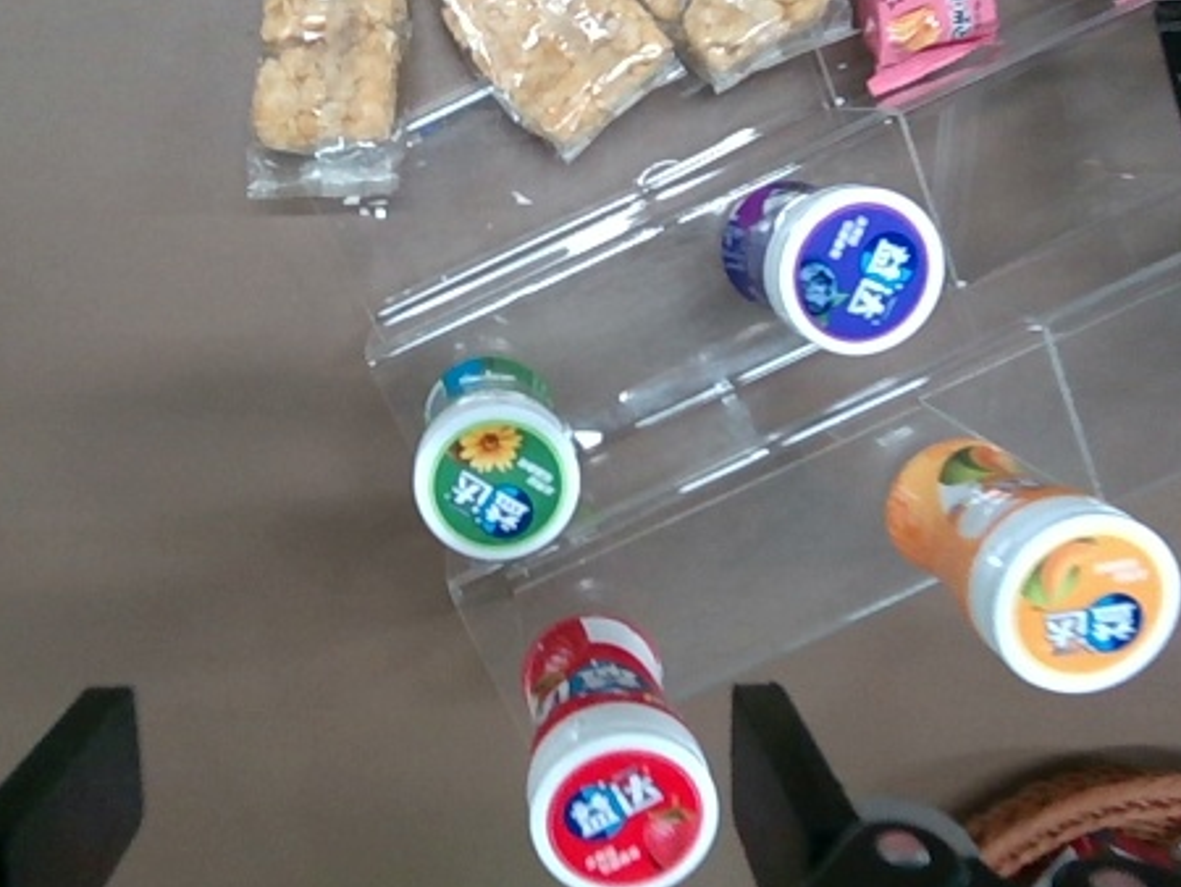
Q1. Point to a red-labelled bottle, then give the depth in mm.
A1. (618, 793), 287 millimetres

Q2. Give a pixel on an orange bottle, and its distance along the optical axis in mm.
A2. (1064, 589), 282 millimetres

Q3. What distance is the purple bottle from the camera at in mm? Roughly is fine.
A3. 324

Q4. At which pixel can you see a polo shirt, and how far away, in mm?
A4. no polo shirt in this image

